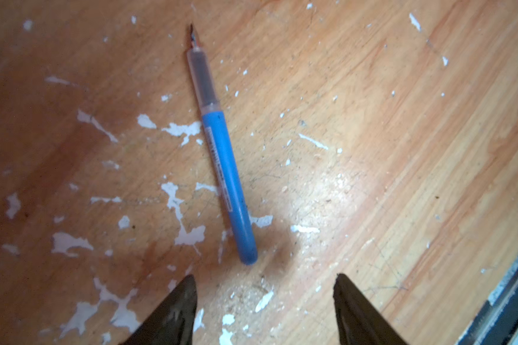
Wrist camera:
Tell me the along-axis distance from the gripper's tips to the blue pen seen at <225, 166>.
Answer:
Close to 3.4 cm.
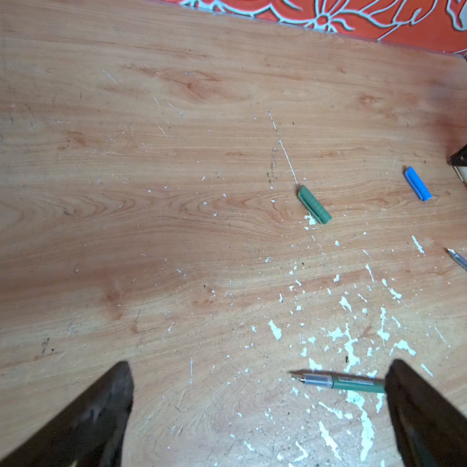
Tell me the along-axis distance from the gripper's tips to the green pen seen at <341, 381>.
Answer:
Close to 12.0 cm.
